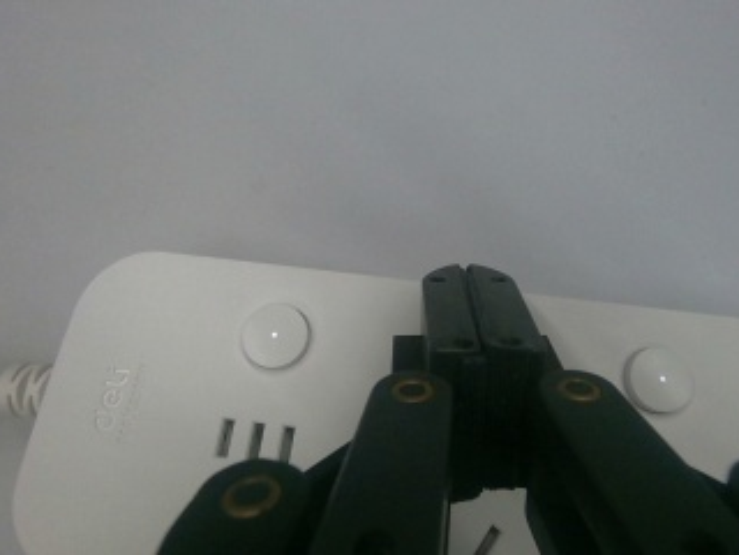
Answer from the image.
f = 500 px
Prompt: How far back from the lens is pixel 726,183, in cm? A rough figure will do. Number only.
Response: 15

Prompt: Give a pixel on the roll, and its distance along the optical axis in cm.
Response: Roll not visible

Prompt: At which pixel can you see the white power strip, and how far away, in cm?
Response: 148,382, 11 centimetres

